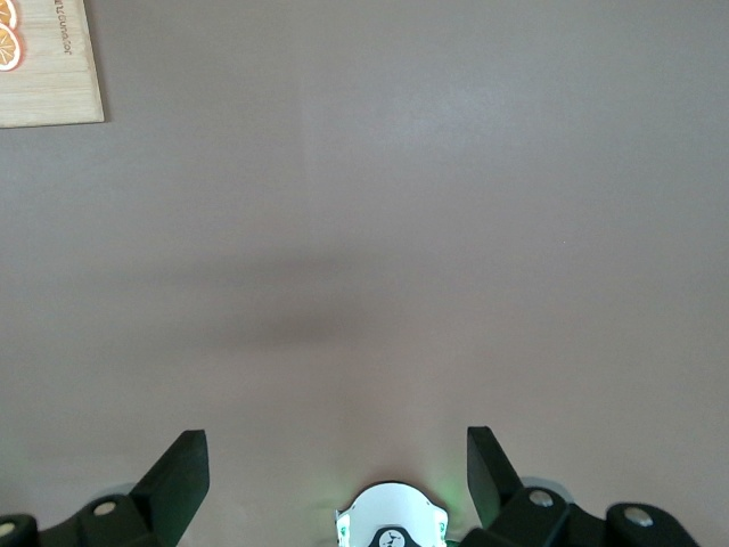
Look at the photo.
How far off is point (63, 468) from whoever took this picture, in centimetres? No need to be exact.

Point (63, 468) sits about 75 centimetres away.

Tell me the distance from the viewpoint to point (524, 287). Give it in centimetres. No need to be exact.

It's about 66 centimetres away.

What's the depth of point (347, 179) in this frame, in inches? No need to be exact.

I'd say 25 inches.

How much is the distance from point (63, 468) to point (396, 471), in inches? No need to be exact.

The distance is about 22 inches.

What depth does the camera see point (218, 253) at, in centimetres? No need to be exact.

Close to 66 centimetres.

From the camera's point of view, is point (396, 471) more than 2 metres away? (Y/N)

N

